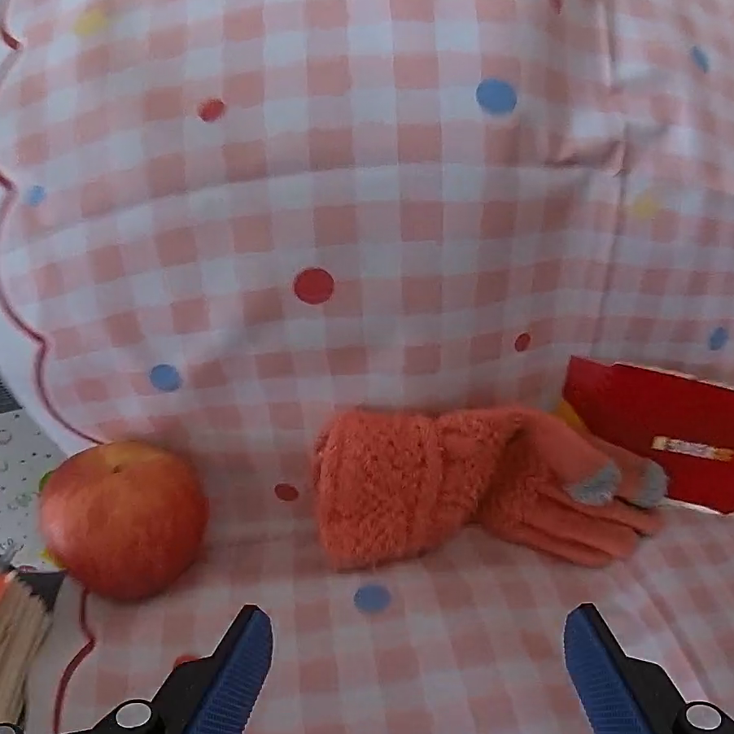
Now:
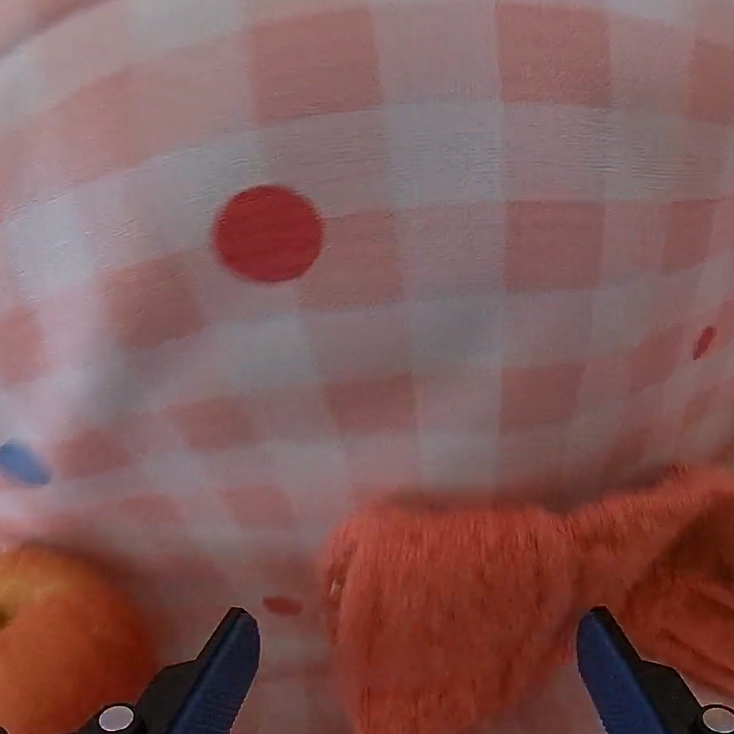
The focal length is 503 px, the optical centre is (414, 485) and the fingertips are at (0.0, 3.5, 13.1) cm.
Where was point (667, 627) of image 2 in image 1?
[525, 517]
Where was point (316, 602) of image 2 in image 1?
[306, 484]
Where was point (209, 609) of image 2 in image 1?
[240, 493]
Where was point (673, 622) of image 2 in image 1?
[527, 512]
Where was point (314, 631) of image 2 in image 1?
[303, 511]
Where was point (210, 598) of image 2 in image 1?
[242, 483]
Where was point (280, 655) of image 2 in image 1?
[280, 526]
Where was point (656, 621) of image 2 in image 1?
[517, 512]
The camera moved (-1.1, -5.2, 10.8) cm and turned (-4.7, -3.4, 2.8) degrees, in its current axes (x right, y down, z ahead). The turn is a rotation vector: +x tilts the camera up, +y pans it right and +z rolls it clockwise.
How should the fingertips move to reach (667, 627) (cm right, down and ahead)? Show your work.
Match in image 1: (525, 517)
Lens distortion: too large to triangulate
Depth by eye ~ 14.0 cm
Right of the camera ~ 8.0 cm
Down from the camera ~ 4.5 cm
Offset = (right, down, depth) - fingertips = (8.0, 4.5, 14.0) - (0.0, 3.5, 13.1) = (8.0, 1.0, 0.9) cm
Between the fingers? no
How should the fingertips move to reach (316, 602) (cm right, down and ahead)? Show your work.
Match in image 1: (306, 484)
Lens distortion: small
Corrected for the turn = (306, 484) rotated by (4.7, 3.4, -2.8) degrees = (336, 447)
Disparity in y = 447 - 602 = -155 px
Pixels from centre = 447 - 485 = -38 px
Depth = (focal length * move down - pixels from centre * move ahead) / disparity = (503 * (-5.2) - (-38) * 10.8) / (-155) = (-2615.6 - (-410.4)) / (-155) = -2205.2 / (-155) = 14.2 cm
Right of the camera = (x - centre x) * depth / focal length = (316 - 414) * 14.2 / 503 = -2.8 cm
Down from the camera = (y - centre y) * depth / focal length = (602 - 485) * 14.2 / 503 = 3.3 cm
Offset = (right, down, depth) - fingertips = (-2.8, 3.3, 14.2) - (0.0, 3.5, 13.1) = (-2.8, -0.2, 1.1) cm
Between the fingers? maybe
